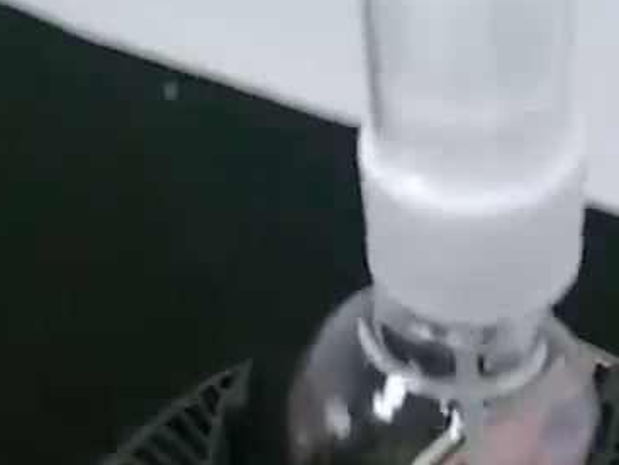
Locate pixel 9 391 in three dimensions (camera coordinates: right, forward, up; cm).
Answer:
(-8.5, 22.3, -4.5)

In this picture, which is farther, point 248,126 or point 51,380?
point 248,126

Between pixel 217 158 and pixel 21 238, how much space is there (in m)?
0.09

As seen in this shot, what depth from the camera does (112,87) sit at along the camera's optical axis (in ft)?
1.24

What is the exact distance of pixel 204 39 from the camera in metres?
0.41

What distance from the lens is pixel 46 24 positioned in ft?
1.44

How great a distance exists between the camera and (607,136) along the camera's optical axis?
0.32 m

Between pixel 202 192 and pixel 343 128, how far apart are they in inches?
3.32

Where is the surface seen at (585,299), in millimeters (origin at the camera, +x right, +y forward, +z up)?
(97, 265, -24)

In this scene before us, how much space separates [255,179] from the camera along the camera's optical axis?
1.034 feet

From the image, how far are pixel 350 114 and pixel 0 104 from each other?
0.16 m

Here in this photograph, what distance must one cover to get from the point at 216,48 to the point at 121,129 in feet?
0.28

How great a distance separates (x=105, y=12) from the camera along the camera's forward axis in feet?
1.44

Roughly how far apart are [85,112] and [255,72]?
0.291 ft

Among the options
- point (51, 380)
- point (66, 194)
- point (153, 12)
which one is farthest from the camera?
point (153, 12)

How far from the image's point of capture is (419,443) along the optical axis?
98 mm

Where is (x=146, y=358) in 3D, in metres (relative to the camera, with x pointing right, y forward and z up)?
(-0.049, 0.233, -0.038)

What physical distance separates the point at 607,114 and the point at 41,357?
236mm

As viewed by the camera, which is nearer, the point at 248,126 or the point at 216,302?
the point at 216,302

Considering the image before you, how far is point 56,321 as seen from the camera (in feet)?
0.80

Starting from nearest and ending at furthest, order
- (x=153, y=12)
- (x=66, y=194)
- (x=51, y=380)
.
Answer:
1. (x=51, y=380)
2. (x=66, y=194)
3. (x=153, y=12)

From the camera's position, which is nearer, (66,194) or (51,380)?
(51,380)

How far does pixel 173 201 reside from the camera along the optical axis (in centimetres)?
29.9
